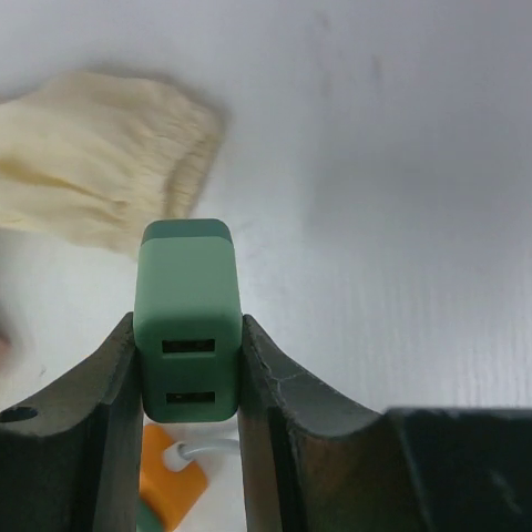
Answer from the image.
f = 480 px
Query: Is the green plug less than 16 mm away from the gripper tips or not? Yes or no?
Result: No
